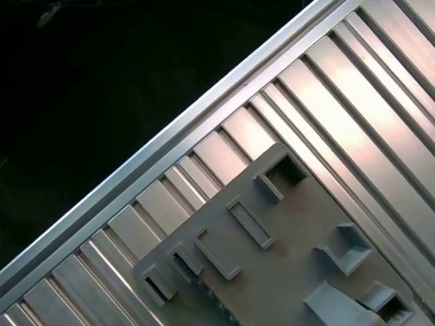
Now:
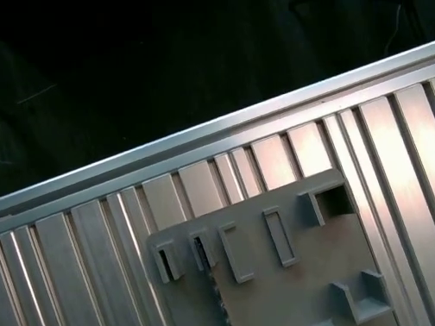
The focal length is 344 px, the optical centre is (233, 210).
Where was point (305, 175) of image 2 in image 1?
[254, 158]
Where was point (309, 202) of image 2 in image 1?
[263, 182]
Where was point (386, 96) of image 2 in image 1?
[299, 58]
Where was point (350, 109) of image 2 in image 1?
[271, 82]
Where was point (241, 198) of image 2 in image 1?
[203, 202]
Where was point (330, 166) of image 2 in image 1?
[273, 142]
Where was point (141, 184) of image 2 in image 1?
[107, 225]
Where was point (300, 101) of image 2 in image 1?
[223, 93]
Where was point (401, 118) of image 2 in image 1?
[321, 73]
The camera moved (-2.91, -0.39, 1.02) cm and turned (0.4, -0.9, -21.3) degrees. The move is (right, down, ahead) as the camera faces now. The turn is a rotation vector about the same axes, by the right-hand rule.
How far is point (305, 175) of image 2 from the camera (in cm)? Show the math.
In image 1: (254, 158)
Lens distortion: small
With the camera's turn undone = (254, 158) rotated by (-0.4, 0.9, 21.3) degrees = (276, 172)
Disparity in x = 276 - 305 = -29 px
Pixels from centre = 276 - 233 = 43 px
Depth = (focal length · move right - pixels from centre · move ahead) / disparity = (344 · (-2.91) - 43 · 1.02) / (-29) = (-1001.04 - 43.86) / (-29) = -1044.9 / (-29) = 36.0 cm
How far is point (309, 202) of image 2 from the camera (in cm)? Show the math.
In image 1: (263, 182)
Lens distortion: small
With the camera's turn undone = (263, 182) rotated by (-0.4, 0.9, 21.3) degrees = (276, 198)
Disparity in x = 276 - 309 = -33 px
Pixels from centre = 276 - 233 = 43 px
Depth = (focal length · move right - pixels from centre · move ahead) / disparity = (344 · (-2.91) - 43 · 1.02) / (-33) = (-1001.04 - 43.86) / (-33) = -1044.9 / (-33) = 31.7 cm
